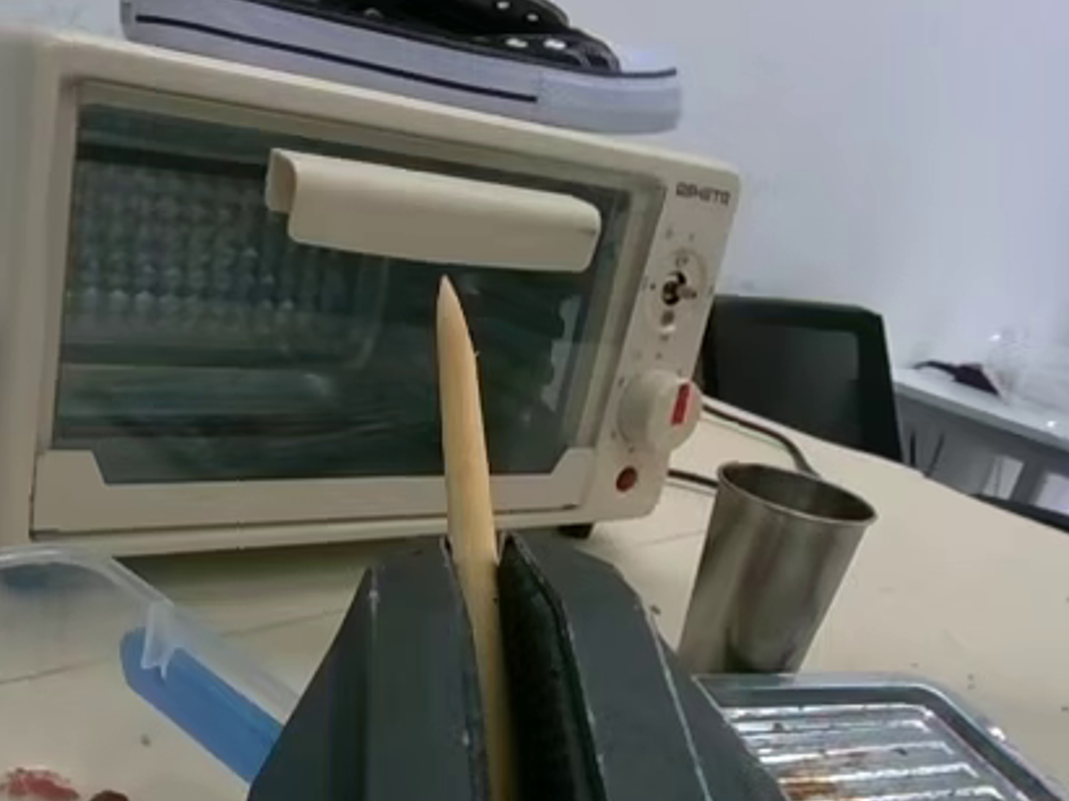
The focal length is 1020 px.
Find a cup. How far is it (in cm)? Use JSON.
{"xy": [784, 531], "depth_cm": 38.7}
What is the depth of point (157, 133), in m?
0.321
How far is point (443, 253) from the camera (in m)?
0.347
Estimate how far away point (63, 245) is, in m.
0.322
